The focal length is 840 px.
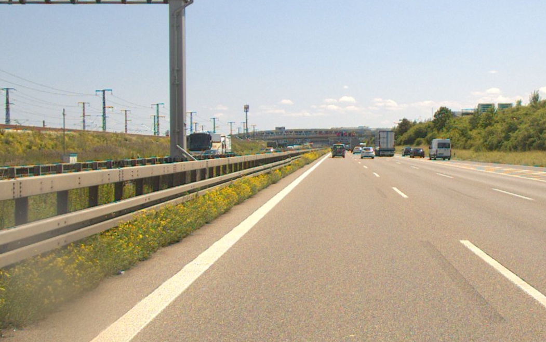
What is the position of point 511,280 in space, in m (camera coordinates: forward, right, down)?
(9.34, 2.70, 1.18)

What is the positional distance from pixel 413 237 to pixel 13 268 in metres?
7.53

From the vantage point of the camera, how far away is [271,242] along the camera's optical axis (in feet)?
42.7

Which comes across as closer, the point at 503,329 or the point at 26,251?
the point at 503,329

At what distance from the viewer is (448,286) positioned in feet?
29.6

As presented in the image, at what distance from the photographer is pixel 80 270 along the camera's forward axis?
28.1ft

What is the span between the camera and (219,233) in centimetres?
1452

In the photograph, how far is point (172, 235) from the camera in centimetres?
1299

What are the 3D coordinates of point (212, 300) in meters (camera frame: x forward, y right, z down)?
(8.41, -0.59, 1.21)

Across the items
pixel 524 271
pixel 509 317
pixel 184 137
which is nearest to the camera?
pixel 509 317

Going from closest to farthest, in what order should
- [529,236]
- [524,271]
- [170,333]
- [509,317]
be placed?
[170,333] → [509,317] → [524,271] → [529,236]

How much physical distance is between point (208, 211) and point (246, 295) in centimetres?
792

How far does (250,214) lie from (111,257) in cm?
820

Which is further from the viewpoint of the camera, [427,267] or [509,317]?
[427,267]

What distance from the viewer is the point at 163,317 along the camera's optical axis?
7543 mm

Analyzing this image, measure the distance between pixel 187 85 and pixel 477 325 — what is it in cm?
1904

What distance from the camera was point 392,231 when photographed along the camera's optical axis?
48.0ft

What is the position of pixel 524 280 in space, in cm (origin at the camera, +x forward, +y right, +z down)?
(936, 286, 119)

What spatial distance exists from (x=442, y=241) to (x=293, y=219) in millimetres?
4294

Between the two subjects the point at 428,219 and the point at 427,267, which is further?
the point at 428,219

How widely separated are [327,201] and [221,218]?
19.5ft

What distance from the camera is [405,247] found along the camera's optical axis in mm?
12332

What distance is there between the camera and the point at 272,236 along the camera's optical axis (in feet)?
46.1
